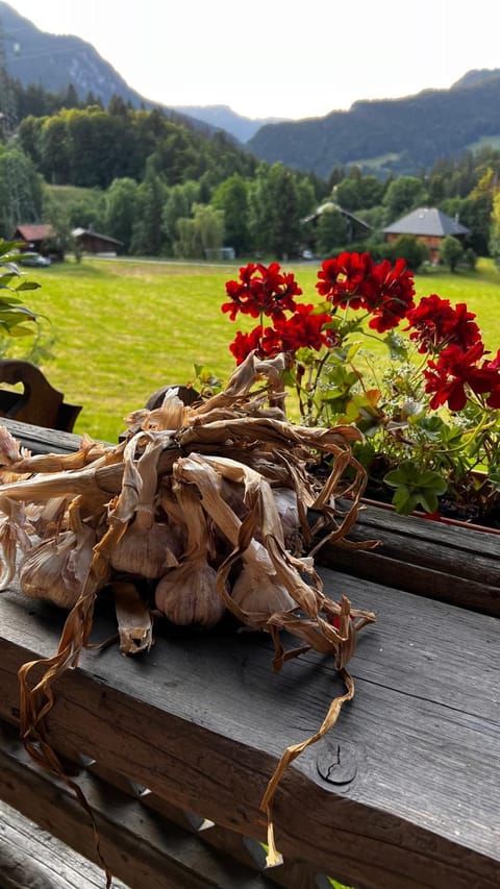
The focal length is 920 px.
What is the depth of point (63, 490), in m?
0.729
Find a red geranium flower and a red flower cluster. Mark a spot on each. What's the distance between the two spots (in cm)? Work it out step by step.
Red geranium flower: pixel (369, 287), depth: about 88.2 cm
Red flower cluster: pixel (283, 335), depth: about 88.9 cm
Offset in the image plane: about 9.4 cm
Depth offset = 88.9 - 88.2 = 0.7 cm
Distance = sqrt(offset in the image plane^2 + depth offset^2) = sqrt(9.4^2 + 0.7^2) = 9.4 cm
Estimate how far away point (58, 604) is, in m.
0.725
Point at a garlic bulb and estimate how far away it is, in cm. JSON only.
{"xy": [193, 572], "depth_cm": 70.9}
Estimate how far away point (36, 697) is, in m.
0.698
